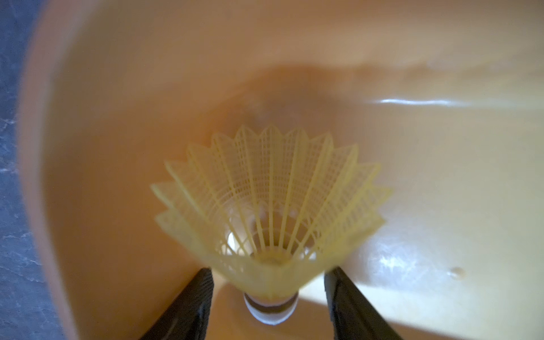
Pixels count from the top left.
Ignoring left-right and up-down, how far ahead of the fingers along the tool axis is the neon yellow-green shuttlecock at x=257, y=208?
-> 0.5 inches
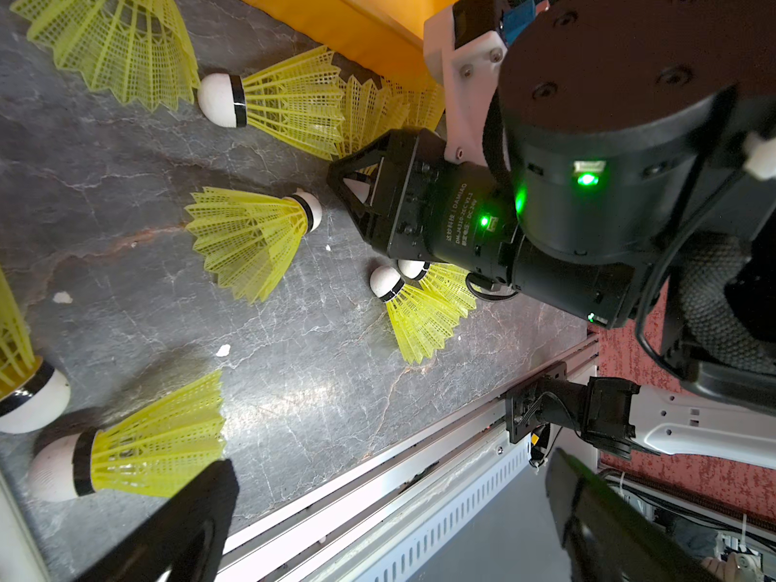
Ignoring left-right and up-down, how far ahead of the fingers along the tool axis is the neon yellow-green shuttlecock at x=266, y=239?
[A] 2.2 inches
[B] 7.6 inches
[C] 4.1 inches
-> C
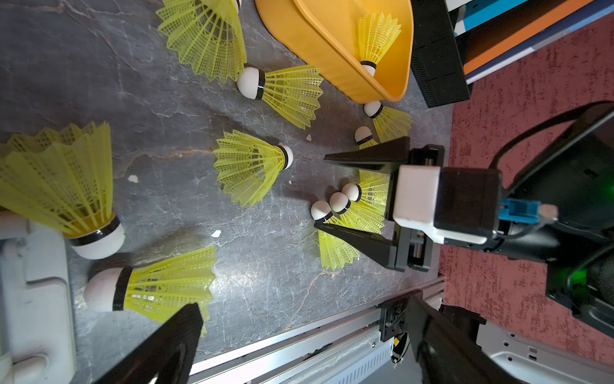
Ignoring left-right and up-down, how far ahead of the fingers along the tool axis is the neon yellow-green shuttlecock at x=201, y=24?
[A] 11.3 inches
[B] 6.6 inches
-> B
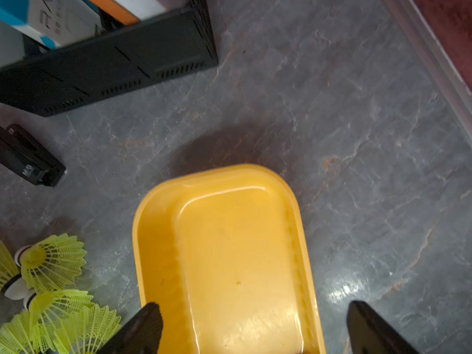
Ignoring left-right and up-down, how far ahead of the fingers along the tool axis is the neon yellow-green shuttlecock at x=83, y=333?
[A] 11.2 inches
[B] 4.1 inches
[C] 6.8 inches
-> B
